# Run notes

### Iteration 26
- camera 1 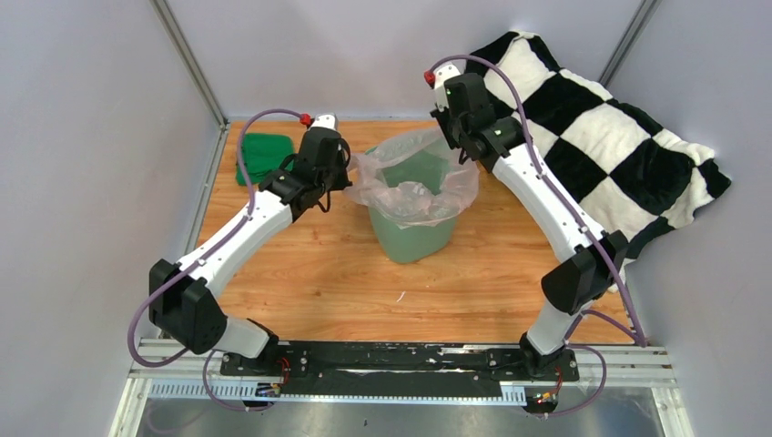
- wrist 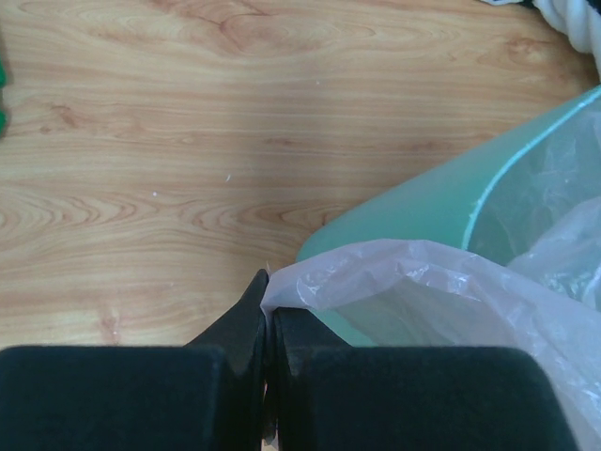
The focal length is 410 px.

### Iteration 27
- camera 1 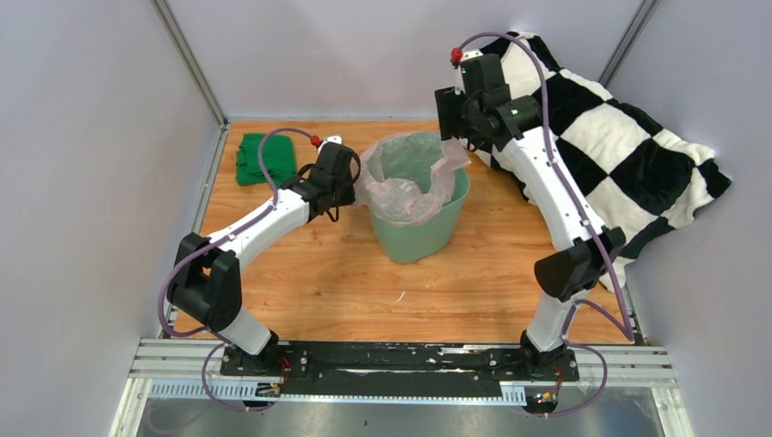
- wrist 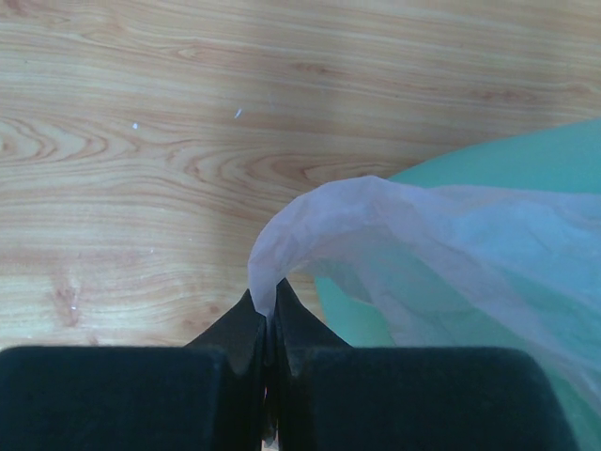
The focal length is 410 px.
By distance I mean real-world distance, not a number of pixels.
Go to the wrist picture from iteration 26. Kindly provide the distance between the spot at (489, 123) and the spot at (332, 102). 0.169m

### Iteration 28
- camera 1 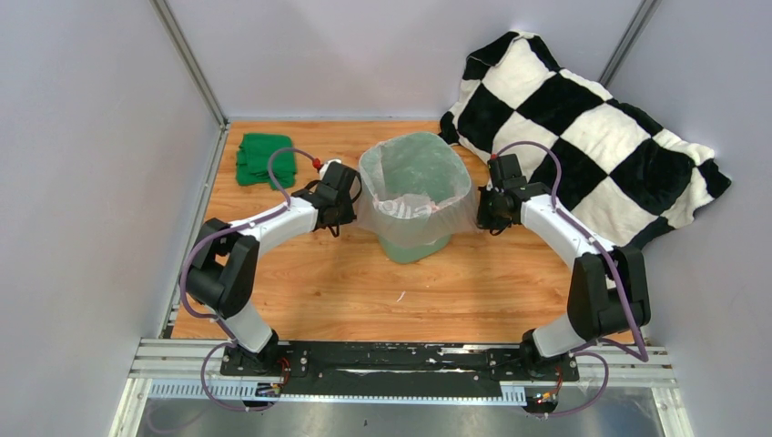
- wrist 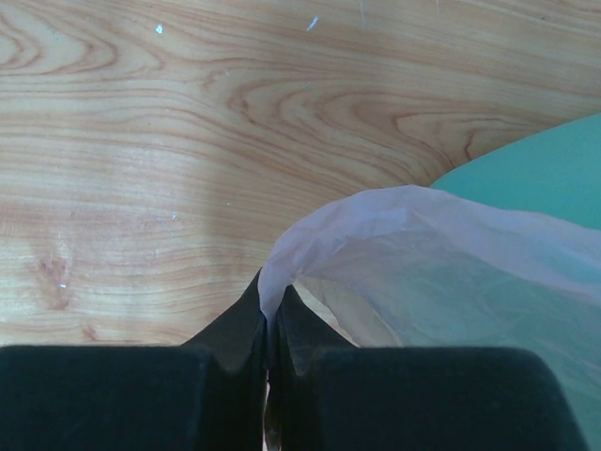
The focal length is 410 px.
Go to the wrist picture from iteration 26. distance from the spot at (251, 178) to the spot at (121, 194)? 0.111m
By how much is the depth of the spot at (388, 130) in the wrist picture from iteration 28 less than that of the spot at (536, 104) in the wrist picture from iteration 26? 0.252m
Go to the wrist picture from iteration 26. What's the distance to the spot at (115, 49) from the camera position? 0.338m
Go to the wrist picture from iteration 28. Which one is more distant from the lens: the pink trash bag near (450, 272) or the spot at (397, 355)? the pink trash bag near (450, 272)
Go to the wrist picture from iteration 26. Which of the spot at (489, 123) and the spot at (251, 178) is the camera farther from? the spot at (489, 123)
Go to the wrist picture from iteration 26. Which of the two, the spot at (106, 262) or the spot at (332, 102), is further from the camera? the spot at (332, 102)
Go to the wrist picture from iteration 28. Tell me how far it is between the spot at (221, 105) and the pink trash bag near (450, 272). 0.136m
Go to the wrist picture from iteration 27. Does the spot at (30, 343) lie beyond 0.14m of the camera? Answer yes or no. yes
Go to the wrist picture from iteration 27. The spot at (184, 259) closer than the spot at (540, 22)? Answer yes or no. yes
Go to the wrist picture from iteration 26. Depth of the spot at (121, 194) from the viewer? 0.330m
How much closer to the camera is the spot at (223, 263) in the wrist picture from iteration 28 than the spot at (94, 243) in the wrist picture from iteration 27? 0.052m
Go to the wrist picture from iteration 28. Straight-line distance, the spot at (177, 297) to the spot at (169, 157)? 0.065m
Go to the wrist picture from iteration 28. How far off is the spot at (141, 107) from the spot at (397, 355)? 0.163m
